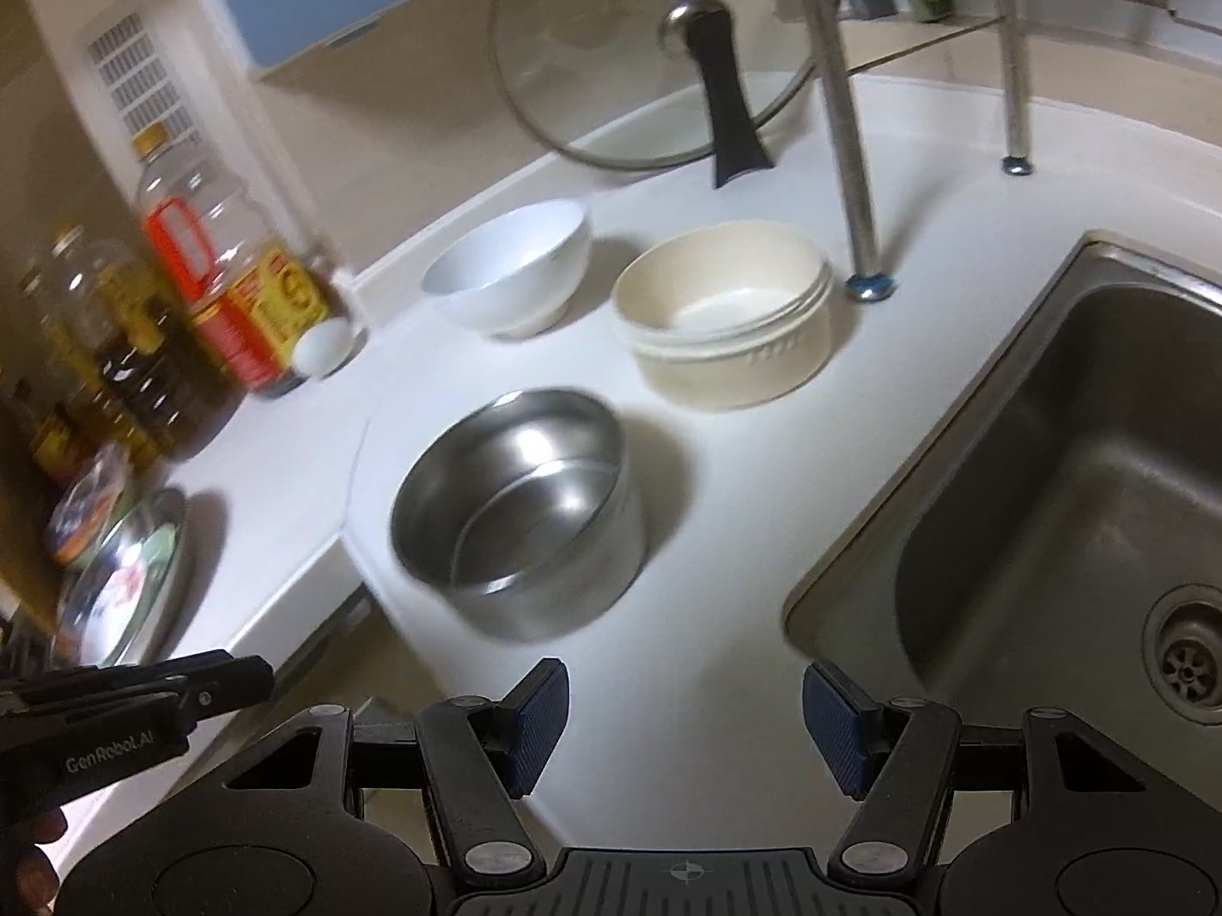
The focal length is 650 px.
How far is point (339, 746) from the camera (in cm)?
7.5
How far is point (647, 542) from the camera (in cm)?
28.8
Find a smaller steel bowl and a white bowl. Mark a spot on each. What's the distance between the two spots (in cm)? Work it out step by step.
Smaller steel bowl: pixel (517, 516), depth ≈ 31.9 cm
White bowl: pixel (507, 280), depth ≈ 36.2 cm
Gap across the image ≈ 14.5 cm
Depth gap = 36.2 - 31.9 = 4.3 cm
Straight-line distance = √(gap across the image² + depth gap²) = √(14.5² + 4.3²) = 15.1 cm
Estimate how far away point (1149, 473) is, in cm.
42.8
